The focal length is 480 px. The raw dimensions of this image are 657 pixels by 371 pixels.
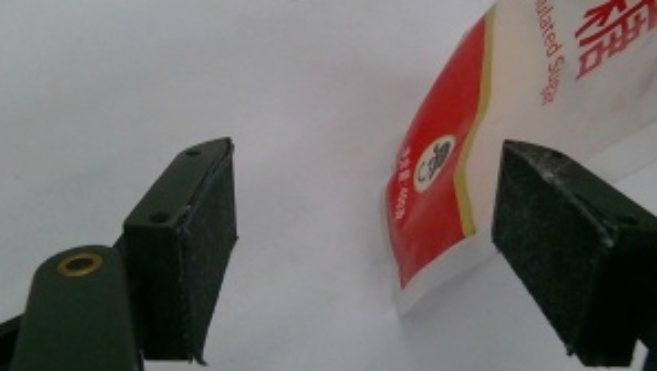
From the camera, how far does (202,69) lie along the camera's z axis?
0.685ft

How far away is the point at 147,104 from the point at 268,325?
10.2 cm

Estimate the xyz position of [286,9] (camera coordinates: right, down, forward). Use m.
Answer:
(-0.021, -0.089, 0.238)

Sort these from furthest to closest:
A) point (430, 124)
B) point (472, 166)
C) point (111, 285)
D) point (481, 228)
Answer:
point (430, 124)
point (472, 166)
point (481, 228)
point (111, 285)

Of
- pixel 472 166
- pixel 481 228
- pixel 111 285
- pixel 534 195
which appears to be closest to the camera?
pixel 111 285

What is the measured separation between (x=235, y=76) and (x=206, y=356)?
11.8 centimetres

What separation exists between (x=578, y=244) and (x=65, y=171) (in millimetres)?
168

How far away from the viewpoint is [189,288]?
0.249 ft

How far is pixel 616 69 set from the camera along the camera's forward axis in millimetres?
110

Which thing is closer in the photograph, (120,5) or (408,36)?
(120,5)

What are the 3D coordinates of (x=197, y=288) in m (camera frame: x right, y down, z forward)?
(-0.022, 0.017, 0.081)

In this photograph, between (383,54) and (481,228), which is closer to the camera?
(481,228)

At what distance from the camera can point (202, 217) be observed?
82 mm

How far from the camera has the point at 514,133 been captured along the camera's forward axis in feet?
0.407

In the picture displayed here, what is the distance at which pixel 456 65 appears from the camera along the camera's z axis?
6.98 inches

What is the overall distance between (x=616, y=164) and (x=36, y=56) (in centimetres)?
20.8

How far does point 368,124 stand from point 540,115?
0.102 metres

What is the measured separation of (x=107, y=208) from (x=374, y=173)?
106 mm

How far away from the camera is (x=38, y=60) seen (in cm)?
19.2

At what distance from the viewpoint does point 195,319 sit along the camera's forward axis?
0.261 feet

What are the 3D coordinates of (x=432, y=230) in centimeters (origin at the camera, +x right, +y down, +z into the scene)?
(3.2, 1.4, 15.1)

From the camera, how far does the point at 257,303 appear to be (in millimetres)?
168

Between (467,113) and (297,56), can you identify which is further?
(297,56)
